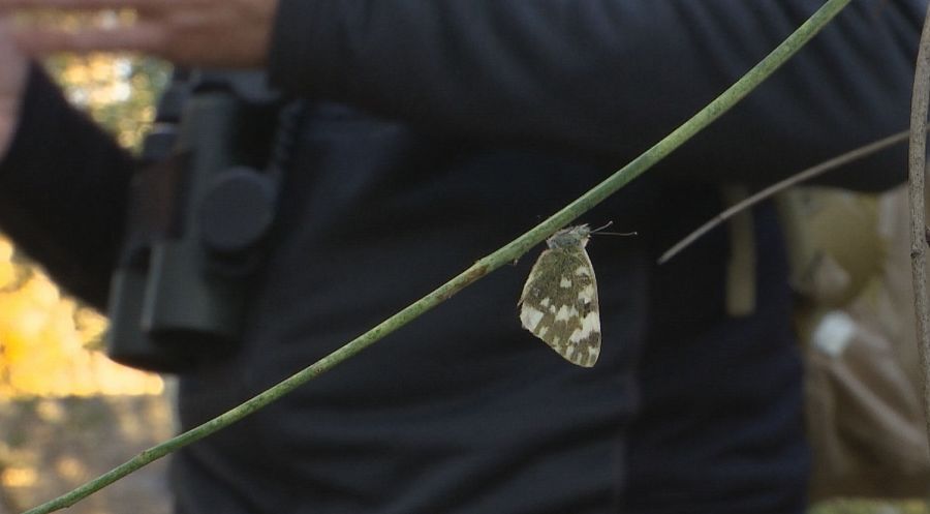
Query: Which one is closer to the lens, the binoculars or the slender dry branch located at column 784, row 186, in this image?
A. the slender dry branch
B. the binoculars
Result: A
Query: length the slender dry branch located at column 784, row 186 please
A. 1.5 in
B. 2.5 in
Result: B
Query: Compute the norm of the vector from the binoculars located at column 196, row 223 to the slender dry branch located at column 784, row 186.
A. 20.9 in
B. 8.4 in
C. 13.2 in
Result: C
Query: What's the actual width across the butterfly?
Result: 0.7 in.
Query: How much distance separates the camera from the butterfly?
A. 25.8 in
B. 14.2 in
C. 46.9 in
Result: B
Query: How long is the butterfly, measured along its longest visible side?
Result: 1.1 in.
